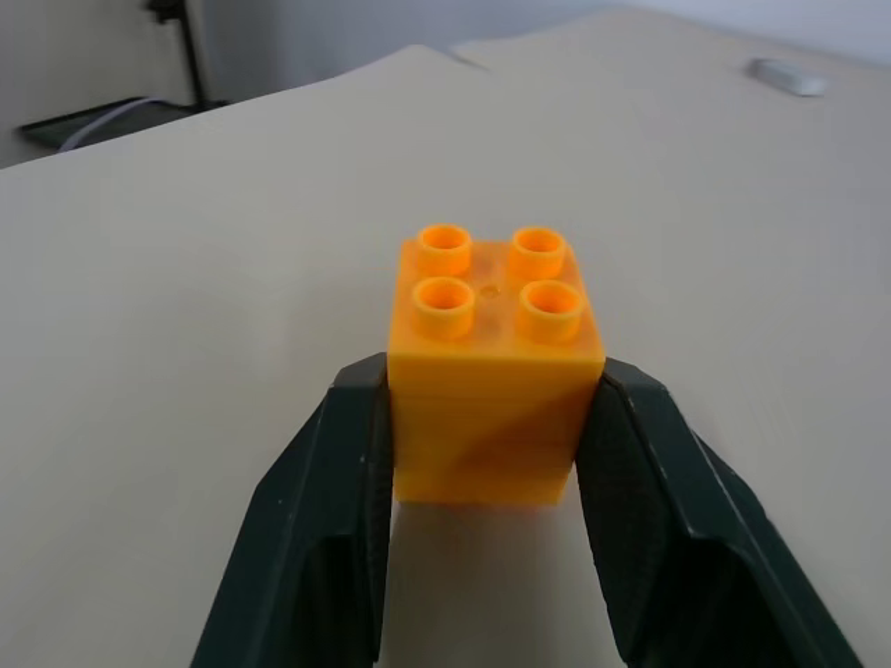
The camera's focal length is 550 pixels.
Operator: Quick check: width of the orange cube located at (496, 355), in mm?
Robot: 31mm
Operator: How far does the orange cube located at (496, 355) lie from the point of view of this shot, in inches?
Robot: 3.1in
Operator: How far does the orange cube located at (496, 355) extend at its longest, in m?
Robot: 0.047m
